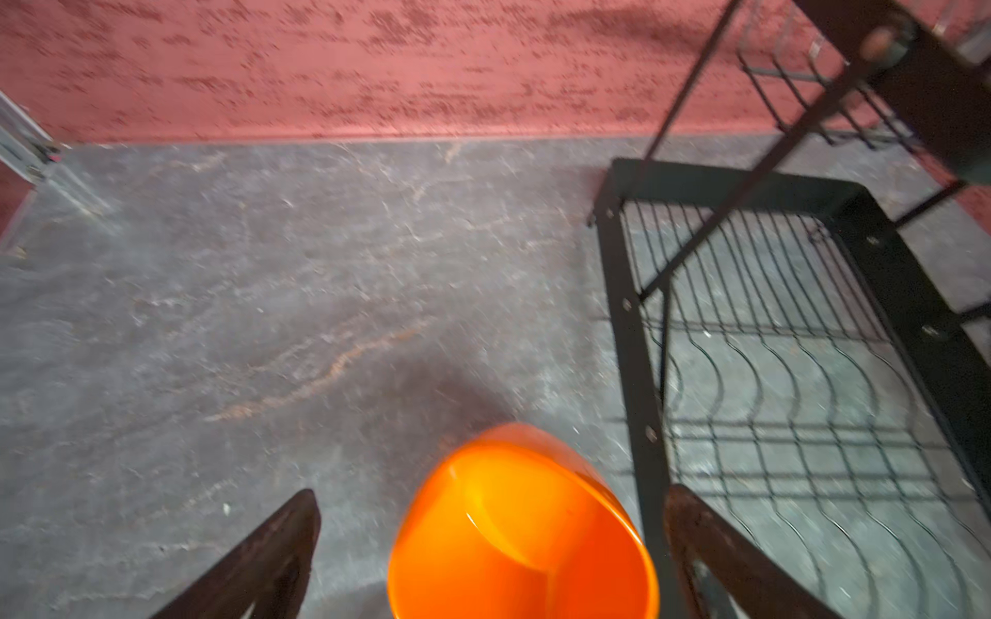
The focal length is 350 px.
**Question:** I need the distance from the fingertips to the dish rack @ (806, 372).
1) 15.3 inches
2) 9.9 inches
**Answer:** 1) 15.3 inches

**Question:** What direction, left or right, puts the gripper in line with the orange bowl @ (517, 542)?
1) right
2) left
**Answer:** 1) right

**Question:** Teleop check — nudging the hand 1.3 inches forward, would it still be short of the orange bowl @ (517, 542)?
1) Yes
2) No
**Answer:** 1) Yes

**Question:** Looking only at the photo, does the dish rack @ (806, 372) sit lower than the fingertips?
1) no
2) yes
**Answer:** 1) no

